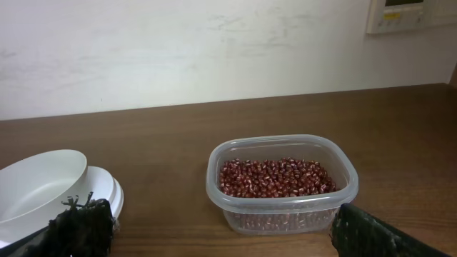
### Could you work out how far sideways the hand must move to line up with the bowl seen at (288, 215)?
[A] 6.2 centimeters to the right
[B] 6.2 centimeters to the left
[A]

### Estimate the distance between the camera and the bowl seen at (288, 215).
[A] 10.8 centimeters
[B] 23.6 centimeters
[B]

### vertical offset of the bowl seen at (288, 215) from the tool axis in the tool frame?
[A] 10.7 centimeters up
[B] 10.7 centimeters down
[B]

